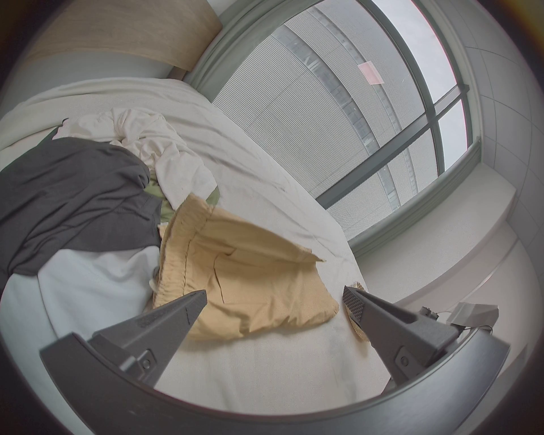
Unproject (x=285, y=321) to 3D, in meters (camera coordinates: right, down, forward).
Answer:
(0.023, 0.191, 0.235)

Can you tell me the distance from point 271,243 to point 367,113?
4.824ft

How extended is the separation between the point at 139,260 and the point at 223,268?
0.379 feet

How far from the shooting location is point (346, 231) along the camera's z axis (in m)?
1.730

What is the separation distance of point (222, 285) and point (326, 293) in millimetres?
364

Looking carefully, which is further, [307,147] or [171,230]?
[307,147]

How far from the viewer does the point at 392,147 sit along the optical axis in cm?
106.8

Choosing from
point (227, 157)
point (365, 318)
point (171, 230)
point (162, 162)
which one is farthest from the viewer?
point (227, 157)

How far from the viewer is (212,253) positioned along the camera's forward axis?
0.644ft

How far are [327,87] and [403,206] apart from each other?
151.6 centimetres

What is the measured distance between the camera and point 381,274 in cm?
152.4

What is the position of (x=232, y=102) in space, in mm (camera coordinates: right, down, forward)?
(-303, -872, 902)

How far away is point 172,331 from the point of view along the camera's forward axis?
0.050 m

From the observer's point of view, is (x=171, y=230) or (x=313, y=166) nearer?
(x=171, y=230)

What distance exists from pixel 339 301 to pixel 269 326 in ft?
1.295

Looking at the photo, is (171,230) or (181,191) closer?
(171,230)

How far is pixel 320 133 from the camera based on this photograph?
1094mm

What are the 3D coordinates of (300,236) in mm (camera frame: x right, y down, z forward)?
(108, 71, 557)

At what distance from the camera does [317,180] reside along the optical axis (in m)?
1.373

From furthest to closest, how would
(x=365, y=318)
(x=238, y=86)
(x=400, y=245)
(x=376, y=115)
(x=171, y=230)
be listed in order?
(x=400, y=245) → (x=376, y=115) → (x=238, y=86) → (x=171, y=230) → (x=365, y=318)

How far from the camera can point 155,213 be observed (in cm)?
18.3

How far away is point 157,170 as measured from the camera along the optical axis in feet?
0.684

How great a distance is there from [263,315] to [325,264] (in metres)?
0.448
